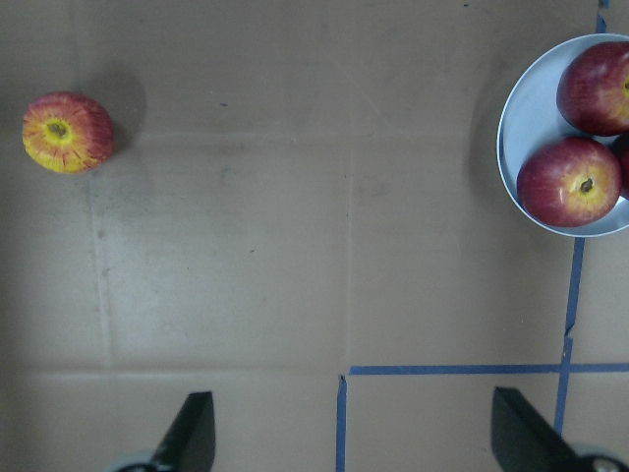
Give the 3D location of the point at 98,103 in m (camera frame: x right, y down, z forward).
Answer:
(-0.192, -0.119, 0.404)

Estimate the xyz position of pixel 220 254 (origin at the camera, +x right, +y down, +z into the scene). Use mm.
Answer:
(-94, 16, 453)

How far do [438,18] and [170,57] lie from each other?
24.8 cm

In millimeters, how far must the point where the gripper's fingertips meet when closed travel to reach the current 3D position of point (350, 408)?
353

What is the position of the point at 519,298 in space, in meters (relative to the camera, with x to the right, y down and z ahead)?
(0.209, 0.063, 0.469)

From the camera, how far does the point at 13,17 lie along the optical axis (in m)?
0.409

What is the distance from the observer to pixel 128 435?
0.487m

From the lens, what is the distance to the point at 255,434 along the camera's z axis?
491mm

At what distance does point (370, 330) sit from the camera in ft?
1.549

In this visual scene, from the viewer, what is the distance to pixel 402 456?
0.502m

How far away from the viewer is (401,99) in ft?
1.407

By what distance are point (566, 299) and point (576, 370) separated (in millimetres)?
82

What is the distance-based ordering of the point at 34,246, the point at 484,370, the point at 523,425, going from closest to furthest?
the point at 523,425 → the point at 34,246 → the point at 484,370

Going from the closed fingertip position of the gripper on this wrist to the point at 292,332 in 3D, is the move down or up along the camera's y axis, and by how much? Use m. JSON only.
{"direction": "down", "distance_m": 0.040}

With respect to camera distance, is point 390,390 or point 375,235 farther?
point 390,390

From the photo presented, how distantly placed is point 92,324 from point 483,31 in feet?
1.549

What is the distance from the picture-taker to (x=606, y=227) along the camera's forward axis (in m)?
0.436

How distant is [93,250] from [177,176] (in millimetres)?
112

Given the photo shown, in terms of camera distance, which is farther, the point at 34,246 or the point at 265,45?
the point at 34,246

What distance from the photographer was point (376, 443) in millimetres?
498

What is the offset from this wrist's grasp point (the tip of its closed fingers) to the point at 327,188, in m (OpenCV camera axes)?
(-0.001, -0.106, 0.283)

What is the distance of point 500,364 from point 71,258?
17.85 inches

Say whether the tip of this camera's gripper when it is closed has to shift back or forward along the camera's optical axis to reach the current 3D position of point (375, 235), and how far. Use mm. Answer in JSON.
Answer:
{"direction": "forward", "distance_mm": 293}

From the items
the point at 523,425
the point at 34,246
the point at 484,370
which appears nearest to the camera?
the point at 523,425

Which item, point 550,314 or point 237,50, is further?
point 550,314

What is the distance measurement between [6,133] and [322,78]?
11.91 inches

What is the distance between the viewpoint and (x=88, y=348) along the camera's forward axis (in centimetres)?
46.7
